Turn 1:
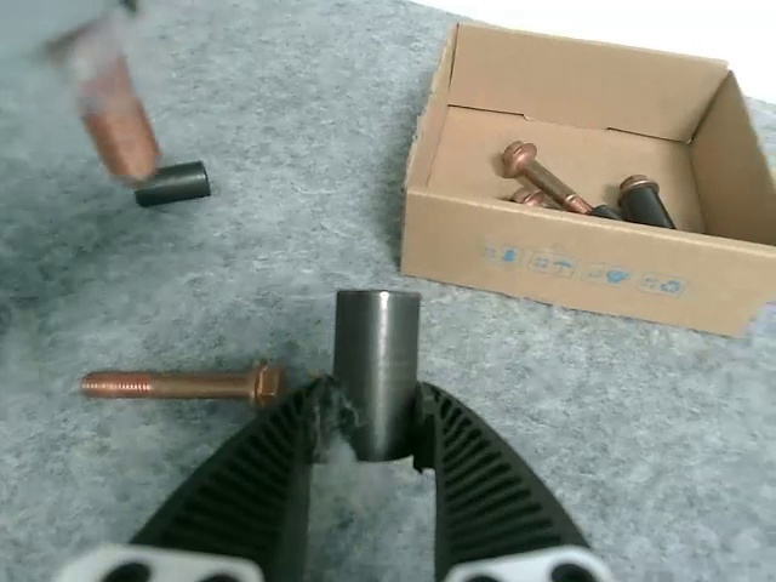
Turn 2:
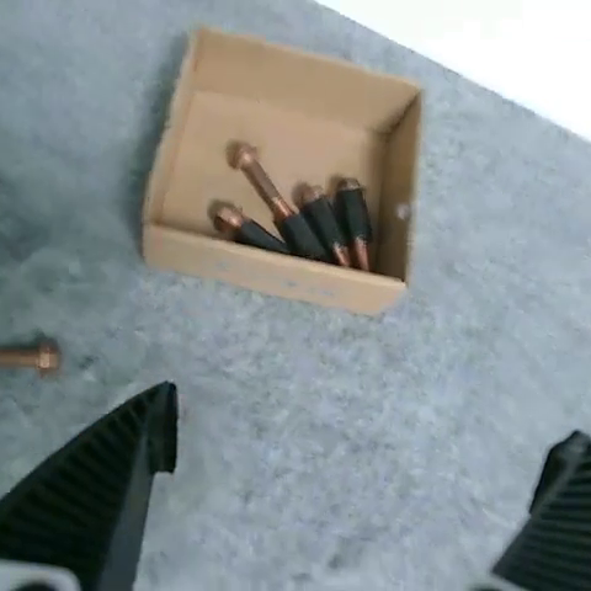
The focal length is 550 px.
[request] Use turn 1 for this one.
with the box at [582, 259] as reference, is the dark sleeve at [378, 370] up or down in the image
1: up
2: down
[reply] 2
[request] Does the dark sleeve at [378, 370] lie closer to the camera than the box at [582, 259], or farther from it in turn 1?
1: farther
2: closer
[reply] 2
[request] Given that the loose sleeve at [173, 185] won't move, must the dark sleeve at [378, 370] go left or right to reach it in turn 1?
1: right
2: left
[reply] 2
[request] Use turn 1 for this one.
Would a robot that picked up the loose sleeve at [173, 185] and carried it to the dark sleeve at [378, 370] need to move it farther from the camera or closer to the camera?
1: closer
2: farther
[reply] 1
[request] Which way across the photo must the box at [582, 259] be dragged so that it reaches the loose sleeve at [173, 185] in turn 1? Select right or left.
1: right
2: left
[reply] 2
